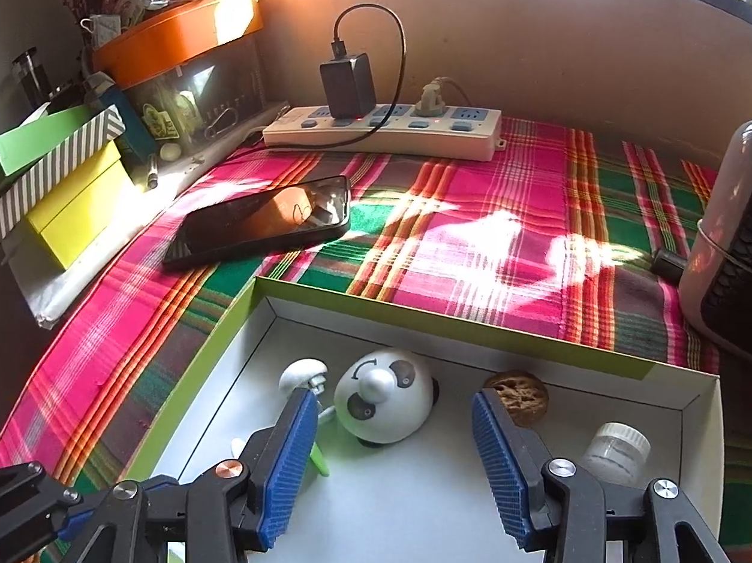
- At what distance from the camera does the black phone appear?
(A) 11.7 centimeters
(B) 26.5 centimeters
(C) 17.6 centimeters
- (B)
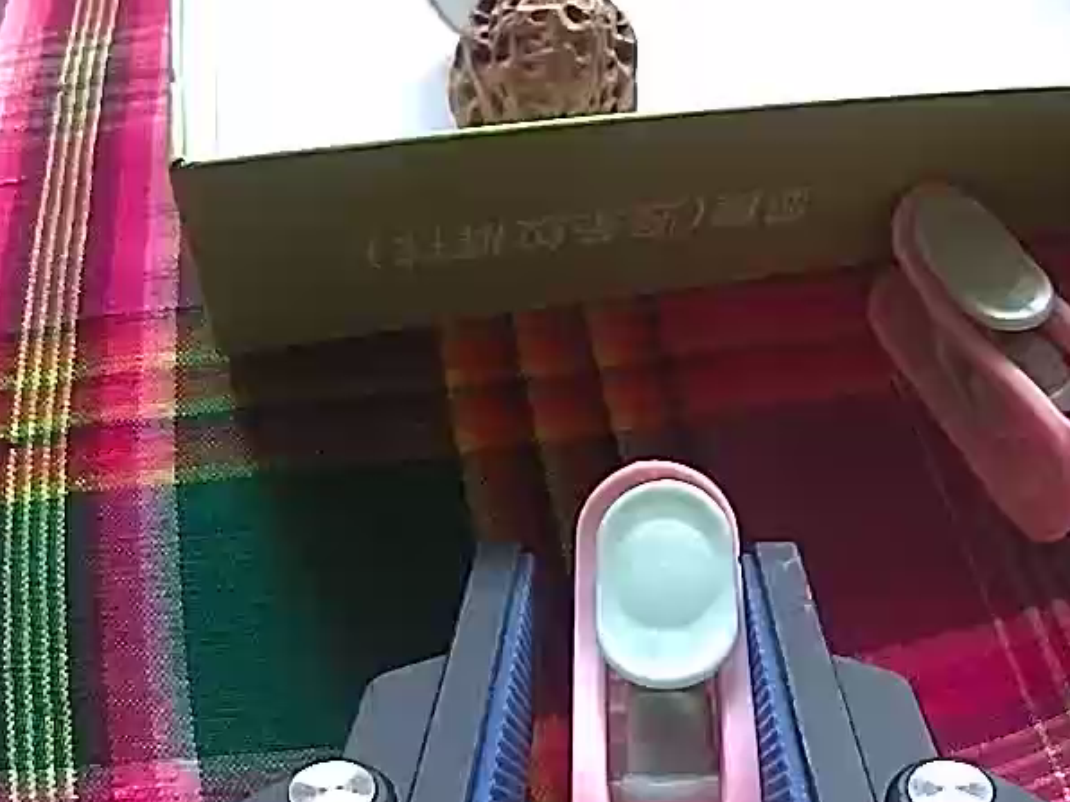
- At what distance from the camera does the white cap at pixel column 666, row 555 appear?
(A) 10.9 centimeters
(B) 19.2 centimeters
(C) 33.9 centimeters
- (A)
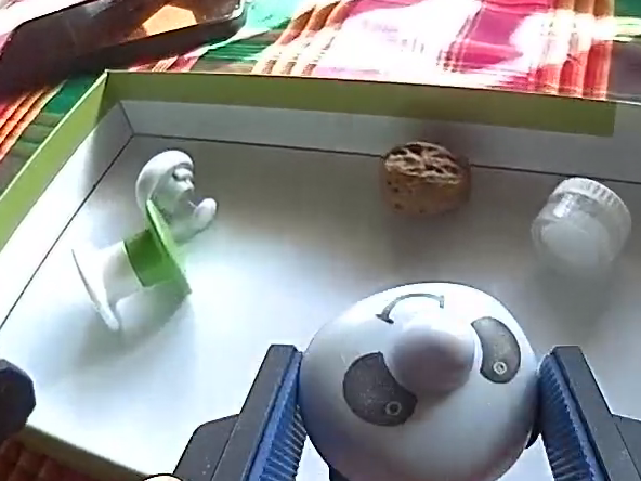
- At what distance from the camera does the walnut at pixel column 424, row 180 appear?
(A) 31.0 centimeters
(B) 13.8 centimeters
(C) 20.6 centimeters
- (C)
